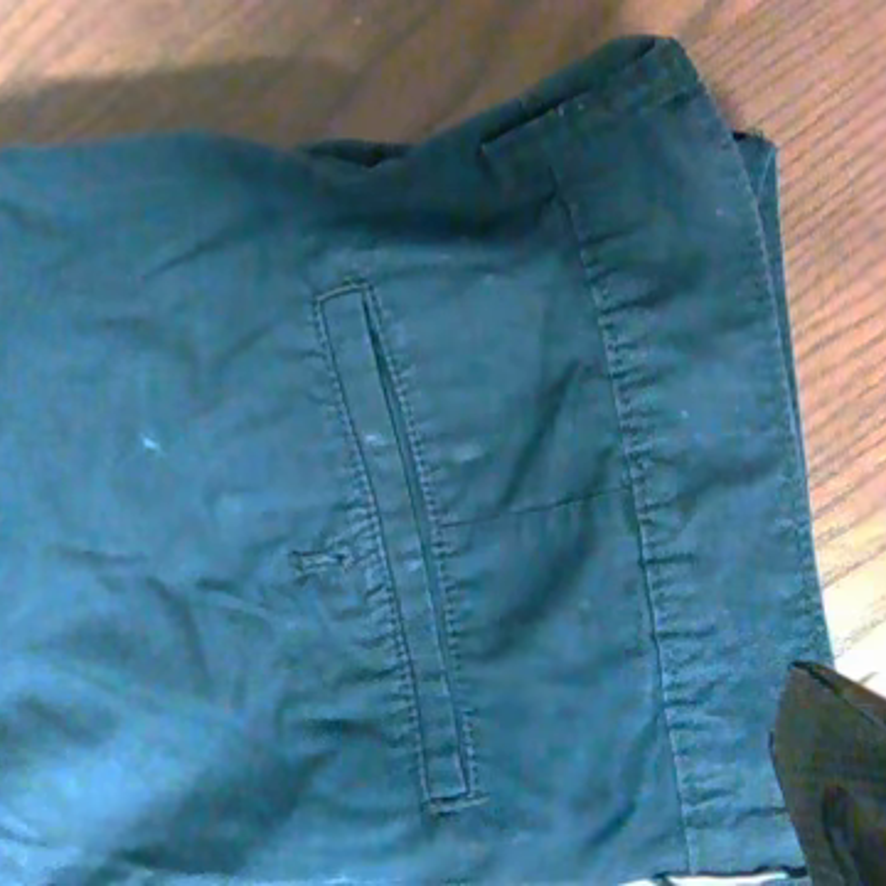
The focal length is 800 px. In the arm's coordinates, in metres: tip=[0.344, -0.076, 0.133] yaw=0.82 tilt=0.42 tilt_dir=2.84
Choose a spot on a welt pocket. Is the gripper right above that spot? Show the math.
Welt pocket: at (395, 567)
Going straight down, the gripper lands at: (464, 538)
Offset right in the image ~ -0.020 m
Offset up in the image ~ -0.009 m
Image right, in the arm's axes = (cos(yaw), sin(yaw)) = (cos(0.82), sin(0.82)) = (0.682, 0.731)
Image up, in the arm's axes = (-sin(yaw), cos(yaw)) = (-0.731, 0.682)
Move = offset right * image right + offset up * image up = -0.020 * (0.682, 0.731) + (-0.009) * (-0.731, 0.682) = (-0.007, -0.021) m
Goal = tip + move = (0.344, -0.076) + (-0.007, -0.021) = (0.337, -0.097) m
Distance to move = sqrt((-0.007)**2 + (-0.021)**2) = 0.022 m
Lined up (within 0.02 m)? 0.022 >= 0.02, so no
